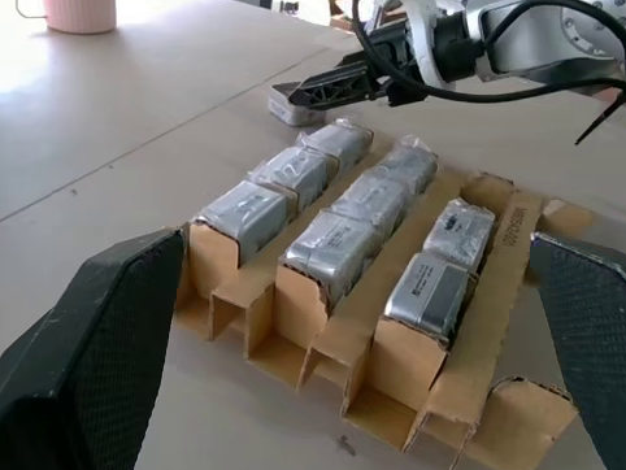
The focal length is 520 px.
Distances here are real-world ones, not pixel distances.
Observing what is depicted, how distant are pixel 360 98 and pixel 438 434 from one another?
25.4 cm

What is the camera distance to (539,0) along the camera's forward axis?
0.981ft

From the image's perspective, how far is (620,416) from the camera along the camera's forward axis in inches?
2.95

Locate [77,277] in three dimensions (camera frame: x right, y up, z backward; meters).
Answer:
(-0.035, -0.006, -0.075)

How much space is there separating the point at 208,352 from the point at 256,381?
0.085ft

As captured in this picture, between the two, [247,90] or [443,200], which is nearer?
[443,200]

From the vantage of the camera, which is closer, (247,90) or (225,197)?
(225,197)

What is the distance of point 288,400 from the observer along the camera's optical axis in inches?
8.38

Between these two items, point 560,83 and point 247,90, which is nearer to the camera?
point 560,83

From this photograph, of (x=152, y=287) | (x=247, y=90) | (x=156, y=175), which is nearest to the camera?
(x=152, y=287)

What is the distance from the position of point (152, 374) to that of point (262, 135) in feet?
1.11

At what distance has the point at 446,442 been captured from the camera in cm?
21.1

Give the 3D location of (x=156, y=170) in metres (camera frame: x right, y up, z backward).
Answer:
(-0.106, 0.044, -0.345)

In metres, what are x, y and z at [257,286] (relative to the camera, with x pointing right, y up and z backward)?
(-0.024, -0.022, -0.227)

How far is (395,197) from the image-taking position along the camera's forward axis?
0.28 m

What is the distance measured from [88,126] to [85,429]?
14.34 inches

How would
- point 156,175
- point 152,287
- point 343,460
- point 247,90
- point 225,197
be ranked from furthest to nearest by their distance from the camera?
1. point 247,90
2. point 156,175
3. point 225,197
4. point 343,460
5. point 152,287

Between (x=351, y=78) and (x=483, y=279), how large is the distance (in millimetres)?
188

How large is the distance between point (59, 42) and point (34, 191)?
28.1 centimetres

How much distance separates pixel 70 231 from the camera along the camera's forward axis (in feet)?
0.93

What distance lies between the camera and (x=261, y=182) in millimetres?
277

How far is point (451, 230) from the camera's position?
0.888 ft

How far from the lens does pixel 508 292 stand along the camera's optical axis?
25.2cm
